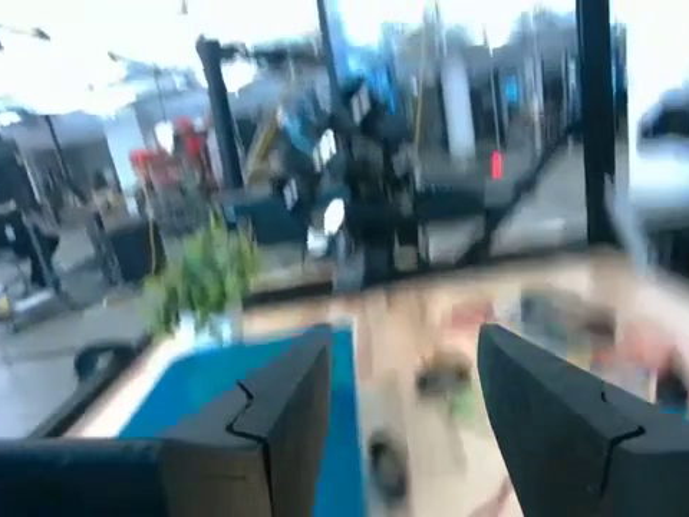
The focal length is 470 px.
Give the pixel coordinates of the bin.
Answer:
(210, 395)

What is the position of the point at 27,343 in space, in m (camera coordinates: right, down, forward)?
(-1.841, 0.498, 2.760)

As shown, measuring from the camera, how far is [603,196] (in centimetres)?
70.5

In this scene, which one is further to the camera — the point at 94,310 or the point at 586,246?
the point at 94,310

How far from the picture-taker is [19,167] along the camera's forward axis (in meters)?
3.43

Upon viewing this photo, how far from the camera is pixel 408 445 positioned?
0.32 m

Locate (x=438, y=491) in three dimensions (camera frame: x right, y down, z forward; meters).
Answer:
(0.058, 0.142, 0.279)

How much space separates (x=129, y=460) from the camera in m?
0.04

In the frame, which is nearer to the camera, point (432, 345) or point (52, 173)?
point (432, 345)

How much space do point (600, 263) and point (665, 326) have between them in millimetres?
142

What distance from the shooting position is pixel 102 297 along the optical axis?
3276 mm

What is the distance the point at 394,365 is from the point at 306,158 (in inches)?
11.50

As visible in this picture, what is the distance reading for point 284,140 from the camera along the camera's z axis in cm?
56.7

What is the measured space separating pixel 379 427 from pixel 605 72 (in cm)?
59.6

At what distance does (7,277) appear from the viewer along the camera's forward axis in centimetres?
353.0

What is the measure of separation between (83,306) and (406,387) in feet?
10.93

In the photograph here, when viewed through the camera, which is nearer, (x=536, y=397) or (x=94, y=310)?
(x=536, y=397)

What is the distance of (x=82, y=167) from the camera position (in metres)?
3.46
